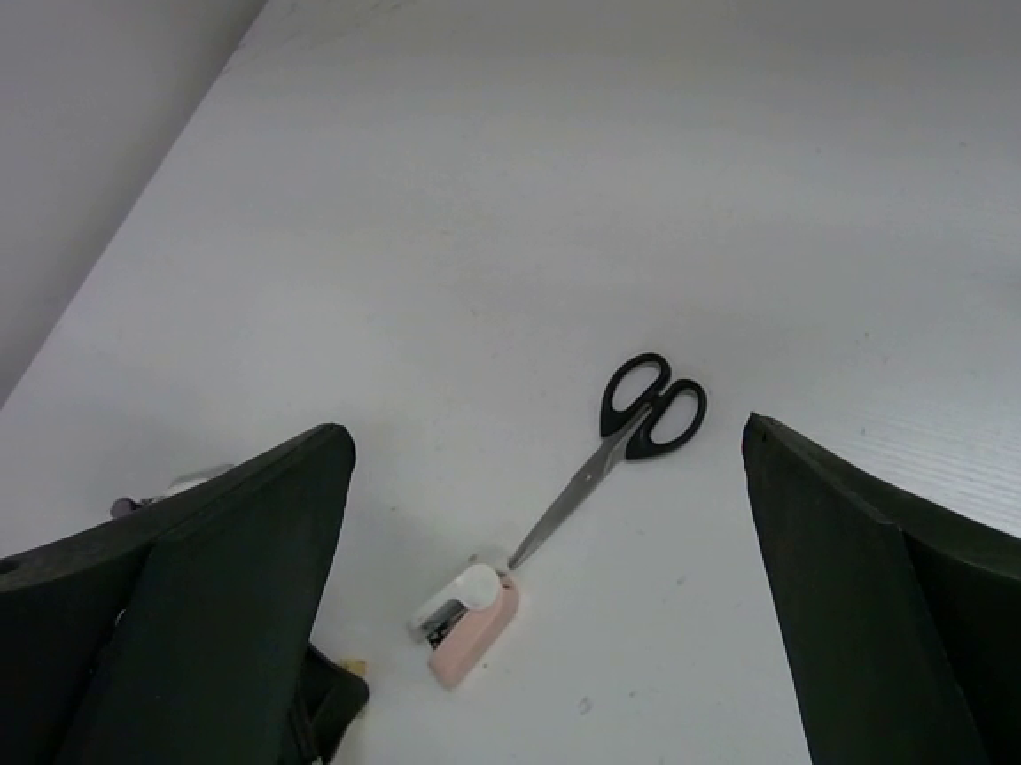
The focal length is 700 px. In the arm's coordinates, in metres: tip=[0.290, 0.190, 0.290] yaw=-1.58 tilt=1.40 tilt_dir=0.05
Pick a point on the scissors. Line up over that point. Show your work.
Scissors: pixel (624, 429)
Where the gripper would land: (734, 615)
Error right in the image ≈ -0.051 m
Error up in the image ≈ 0.110 m
Image right, in the arm's axes = (cos(yaw), sin(yaw)) = (cos(-1.58), sin(-1.58)) = (-0.009, -1.000)
Image up, in the arm's axes = (-sin(yaw), cos(yaw)) = (1.000, -0.009)
Move = error right * image right + error up * image up = -0.051 * (-0.009, -1.000) + 0.110 * (1.000, -0.009) = (0.110, 0.050) m
New position = tip + move = (0.290, 0.190) + (0.110, 0.050) = (0.400, 0.240) m
Length of the move = sqrt(0.110^2 + 0.050^2) = 0.121 m
Lined up before moving (within 0.02 m)? 0.121 >= 0.02, so no
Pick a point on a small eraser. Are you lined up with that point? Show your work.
Small eraser: pixel (474, 633)
Where the gripper would land: (734, 615)
Error right in the image ≈ -0.139 m
Error up in the image ≈ -0.003 m
Image right, in the arm's axes = (cos(yaw), sin(yaw)) = (cos(-1.58), sin(-1.58)) = (-0.009, -1.000)
Image up, in the arm's axes = (-sin(yaw), cos(yaw)) = (1.000, -0.009)
Move = error right * image right + error up * image up = -0.139 * (-0.009, -1.000) + (-0.003) * (1.000, -0.009) = (-0.002, 0.139) m
New position = tip + move = (0.290, 0.190) + (-0.002, 0.139) = (0.288, 0.329) m
Length of the move = sqrt((-0.002)^2 + 0.139^2) = 0.139 m
Lined up (within 0.02 m)? 0.139 >= 0.02, so no
